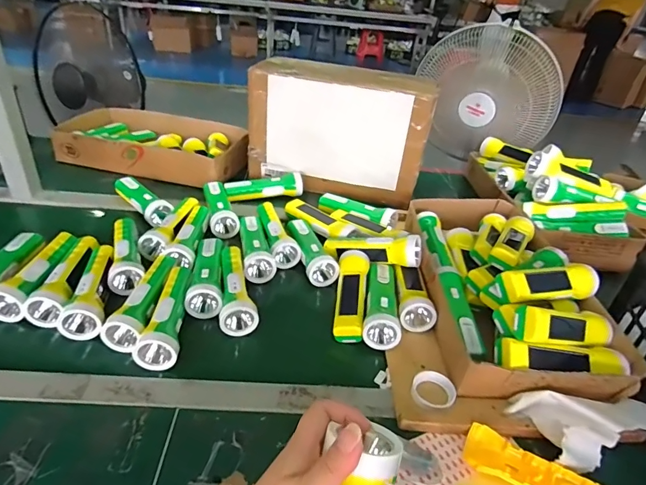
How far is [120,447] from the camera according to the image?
445 mm

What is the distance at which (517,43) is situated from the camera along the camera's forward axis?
108.2 cm

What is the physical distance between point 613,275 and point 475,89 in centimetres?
61.3

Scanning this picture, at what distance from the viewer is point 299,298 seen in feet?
2.39

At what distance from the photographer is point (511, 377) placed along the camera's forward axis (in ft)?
1.60

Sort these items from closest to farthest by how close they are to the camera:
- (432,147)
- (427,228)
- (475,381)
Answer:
(475,381) < (427,228) < (432,147)

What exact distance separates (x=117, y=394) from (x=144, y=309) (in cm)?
11.8

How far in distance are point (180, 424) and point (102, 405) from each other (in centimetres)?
9.8

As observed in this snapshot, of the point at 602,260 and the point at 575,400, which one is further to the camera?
the point at 602,260

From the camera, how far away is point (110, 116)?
1142 millimetres

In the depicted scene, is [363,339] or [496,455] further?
[363,339]

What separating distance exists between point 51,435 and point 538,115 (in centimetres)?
126.4

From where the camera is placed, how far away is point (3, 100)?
0.74 meters

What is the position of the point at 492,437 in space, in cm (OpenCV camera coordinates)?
(19.3, 22.2, 47.3)

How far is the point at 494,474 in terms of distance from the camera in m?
0.44

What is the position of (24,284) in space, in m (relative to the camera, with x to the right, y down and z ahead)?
(-0.423, 0.059, 0.588)

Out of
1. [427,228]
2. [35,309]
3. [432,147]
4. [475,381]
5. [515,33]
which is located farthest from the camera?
[432,147]

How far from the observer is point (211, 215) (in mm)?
805

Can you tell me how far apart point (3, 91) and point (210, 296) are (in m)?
0.55

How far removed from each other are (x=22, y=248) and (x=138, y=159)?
33.1 cm

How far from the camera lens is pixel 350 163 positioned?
94.4 cm

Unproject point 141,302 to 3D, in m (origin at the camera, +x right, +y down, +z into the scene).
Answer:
(-0.253, 0.083, 0.577)

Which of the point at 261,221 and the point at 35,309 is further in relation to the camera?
the point at 261,221
